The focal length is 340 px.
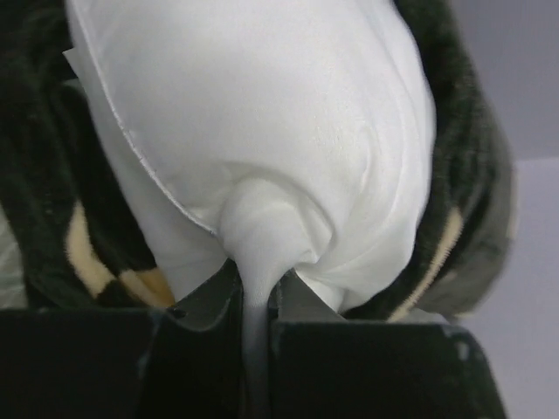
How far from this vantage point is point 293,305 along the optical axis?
0.08m

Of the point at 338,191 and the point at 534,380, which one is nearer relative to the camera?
the point at 338,191

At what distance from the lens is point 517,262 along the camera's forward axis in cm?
70.4

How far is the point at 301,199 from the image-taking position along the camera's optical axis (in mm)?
132

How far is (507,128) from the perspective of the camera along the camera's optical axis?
673 millimetres

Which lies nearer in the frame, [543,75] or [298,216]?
[298,216]

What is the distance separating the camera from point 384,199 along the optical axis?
0.15 m

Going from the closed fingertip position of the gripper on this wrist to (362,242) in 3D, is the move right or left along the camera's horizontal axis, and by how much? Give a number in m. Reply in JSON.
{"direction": "right", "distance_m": 0.043}

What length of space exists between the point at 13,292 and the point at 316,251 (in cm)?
22.8

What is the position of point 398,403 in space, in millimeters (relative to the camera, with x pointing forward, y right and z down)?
(29, 10, 16)

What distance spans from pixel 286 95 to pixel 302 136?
0.060 feet

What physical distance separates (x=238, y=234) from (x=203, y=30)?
0.287 feet

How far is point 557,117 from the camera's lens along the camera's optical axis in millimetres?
604

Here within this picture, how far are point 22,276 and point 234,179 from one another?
20.2 cm

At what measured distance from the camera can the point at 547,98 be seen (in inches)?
22.33

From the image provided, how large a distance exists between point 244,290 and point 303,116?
74mm

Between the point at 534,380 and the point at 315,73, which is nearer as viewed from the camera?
the point at 315,73

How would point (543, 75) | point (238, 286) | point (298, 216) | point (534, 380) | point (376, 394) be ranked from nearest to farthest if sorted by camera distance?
1. point (376, 394)
2. point (238, 286)
3. point (298, 216)
4. point (543, 75)
5. point (534, 380)

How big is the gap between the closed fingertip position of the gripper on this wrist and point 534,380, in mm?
734

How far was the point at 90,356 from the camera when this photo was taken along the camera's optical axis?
0.03 meters

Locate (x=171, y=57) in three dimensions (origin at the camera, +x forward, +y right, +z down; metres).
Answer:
(0.144, -0.045, -0.065)

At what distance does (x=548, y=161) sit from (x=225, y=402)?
35.36 inches

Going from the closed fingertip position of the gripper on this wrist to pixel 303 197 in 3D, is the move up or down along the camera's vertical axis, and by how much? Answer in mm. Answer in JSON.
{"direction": "up", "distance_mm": 23}

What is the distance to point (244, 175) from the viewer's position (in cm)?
13.4

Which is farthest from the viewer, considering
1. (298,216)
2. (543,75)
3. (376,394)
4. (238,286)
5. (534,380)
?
(534,380)

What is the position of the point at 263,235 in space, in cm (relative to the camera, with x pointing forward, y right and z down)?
(12.0, -0.5, 0.8)

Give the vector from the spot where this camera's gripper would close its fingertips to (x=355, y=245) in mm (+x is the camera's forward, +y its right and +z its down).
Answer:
(1, 40, -3)
